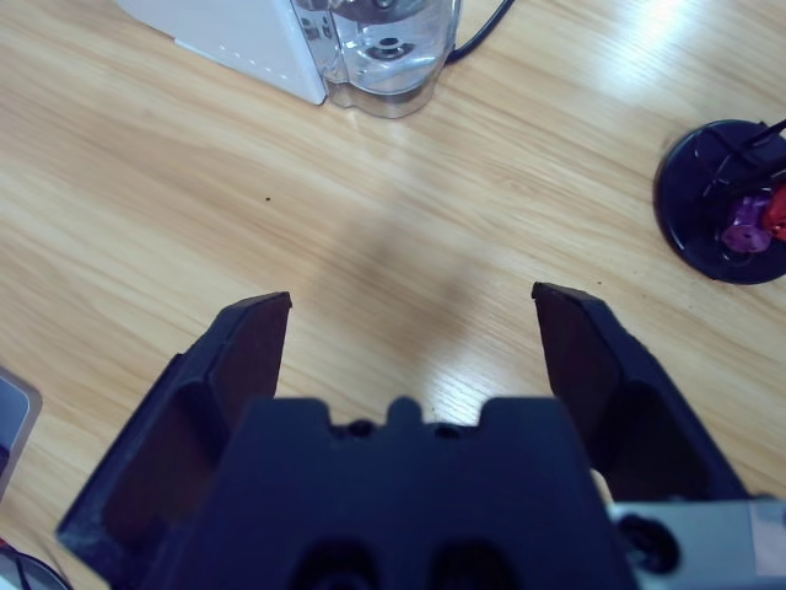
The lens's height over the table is 24 centimetres.
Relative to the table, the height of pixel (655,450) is 17 centimetres.
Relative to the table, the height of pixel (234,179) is 0 centimetres.
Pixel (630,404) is 16 centimetres above the table.
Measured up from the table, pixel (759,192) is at 4 centimetres.
